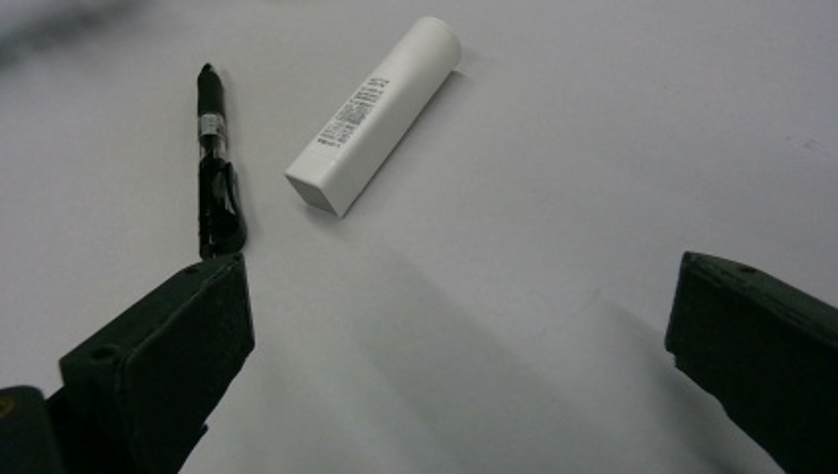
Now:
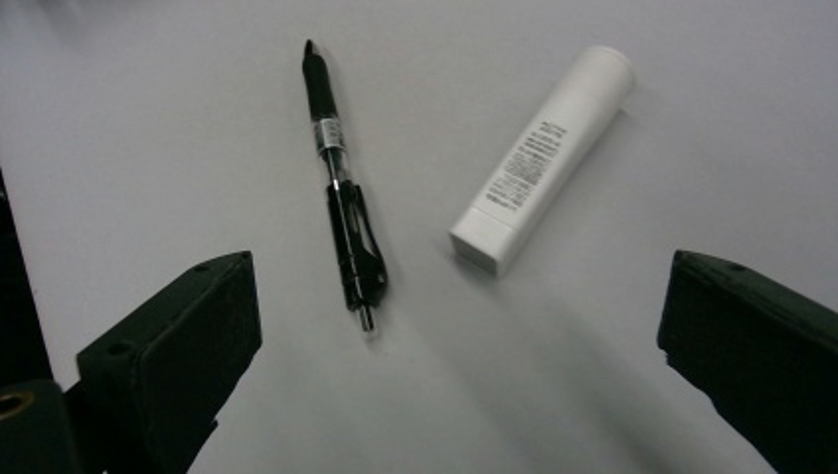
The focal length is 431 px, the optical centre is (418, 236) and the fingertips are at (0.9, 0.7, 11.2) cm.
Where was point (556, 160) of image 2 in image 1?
[379, 105]
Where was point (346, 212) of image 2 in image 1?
[212, 180]
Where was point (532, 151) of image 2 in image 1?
[360, 100]
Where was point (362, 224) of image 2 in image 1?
[226, 190]
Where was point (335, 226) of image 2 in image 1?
[201, 192]
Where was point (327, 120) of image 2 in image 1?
[208, 115]
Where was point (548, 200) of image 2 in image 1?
[385, 145]
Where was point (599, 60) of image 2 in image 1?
[425, 26]
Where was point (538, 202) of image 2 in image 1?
[363, 139]
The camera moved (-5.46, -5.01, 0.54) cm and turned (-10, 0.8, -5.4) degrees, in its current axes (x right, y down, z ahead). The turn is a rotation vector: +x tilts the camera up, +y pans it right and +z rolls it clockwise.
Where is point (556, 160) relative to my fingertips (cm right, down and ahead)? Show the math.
In image 1: (379, 105)
Lens distortion: small
Without the rotation = (379, 105) rotated by (10, -0.8, 5.4) degrees = (387, 13)
Shift in x = 387 - 556 = -169 px
Pixels from centre = 387 - 418 = -31 px
Depth = (focal length * move right - pixels from centre * move ahead) / shift = (431 * (-5.46) - (-31) * 0.54) / (-169) = (-2353.26 - (-16.74)) / (-169) = -2336.52 / (-169) = 13.8 cm
Right of the camera = (x - centre x) * depth / focal length = (556 - 418) * 13.8 / 431 = 4.4 cm
Down from the camera = (y - centre y) * depth / focal length = (160 - 236) * 13.8 / 431 = -2.4 cm
Offset = (right, down, depth) - fingertips = (4.4, -2.4, 13.8) - (0.9, 0.7, 11.2) = (3.5, -3.1, 2.6) cm
Would the fingertips close on that exact spot? no
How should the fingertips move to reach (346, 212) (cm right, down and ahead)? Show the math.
In image 1: (212, 180)
Lens distortion: small
Without the rotation = (212, 180) rotated by (10, -0.8, 5.4) degrees = (206, 79)
Shift in x = 206 - 346 = -140 px
Pixels from centre = 206 - 418 = -212 px
Depth = (focal length * move right - pixels from centre * move ahead) / shift = (431 * (-5.46) - (-212) * 0.54) / (-140) = (-2353.26 - (-114.48)) / (-140) = -2238.78 / (-140) = 16.0 cm
Right of the camera = (x - centre x) * depth / focal length = (346 - 418) * 16.0 / 431 = -2.7 cm
Down from the camera = (y - centre y) * depth / focal length = (212 - 236) * 16.0 / 431 = -0.9 cm
Offset = (right, down, depth) - fingertips = (-2.7, -0.9, 16.0) - (0.9, 0.7, 11.2) = (-3.6, -1.6, 4.8) cm
Would the fingertips close on that exact spot? no
